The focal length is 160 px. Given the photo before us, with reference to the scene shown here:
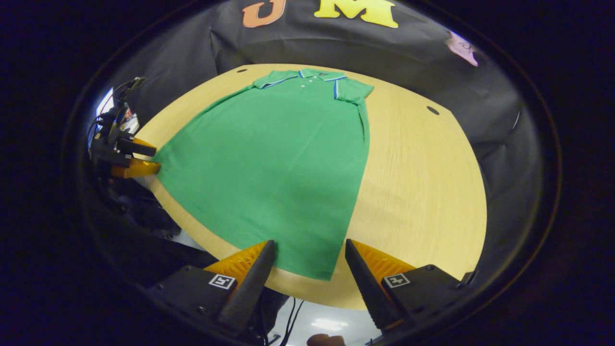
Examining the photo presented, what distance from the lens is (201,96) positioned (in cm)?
38.9

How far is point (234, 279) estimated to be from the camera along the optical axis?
0.208 feet

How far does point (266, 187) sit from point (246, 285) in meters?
0.140

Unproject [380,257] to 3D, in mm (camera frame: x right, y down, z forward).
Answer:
(58, 74, 98)

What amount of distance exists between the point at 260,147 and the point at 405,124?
0.316m

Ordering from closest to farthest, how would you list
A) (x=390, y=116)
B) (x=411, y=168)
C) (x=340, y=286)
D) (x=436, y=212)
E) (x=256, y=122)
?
(x=340, y=286), (x=436, y=212), (x=411, y=168), (x=256, y=122), (x=390, y=116)

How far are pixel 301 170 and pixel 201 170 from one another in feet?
0.537

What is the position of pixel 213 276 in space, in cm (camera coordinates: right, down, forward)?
(-5.9, 6.9, 6.0)

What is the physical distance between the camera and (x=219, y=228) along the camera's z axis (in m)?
0.156

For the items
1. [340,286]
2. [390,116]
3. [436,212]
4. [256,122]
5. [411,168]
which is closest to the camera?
[340,286]

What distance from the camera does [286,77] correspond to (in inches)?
16.11

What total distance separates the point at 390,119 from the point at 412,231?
270 mm

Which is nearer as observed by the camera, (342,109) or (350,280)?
(350,280)

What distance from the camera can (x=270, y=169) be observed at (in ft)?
0.673

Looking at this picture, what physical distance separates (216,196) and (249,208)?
0.183 feet

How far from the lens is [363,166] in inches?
8.33

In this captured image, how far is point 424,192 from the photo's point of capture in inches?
7.31

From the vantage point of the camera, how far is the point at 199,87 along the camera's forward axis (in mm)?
477

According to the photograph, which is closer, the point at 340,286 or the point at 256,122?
the point at 340,286

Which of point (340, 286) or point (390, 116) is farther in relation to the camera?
point (390, 116)

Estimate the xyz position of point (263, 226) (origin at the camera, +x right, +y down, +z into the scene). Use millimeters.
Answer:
(-52, 64, 161)

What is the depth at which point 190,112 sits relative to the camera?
32.0cm
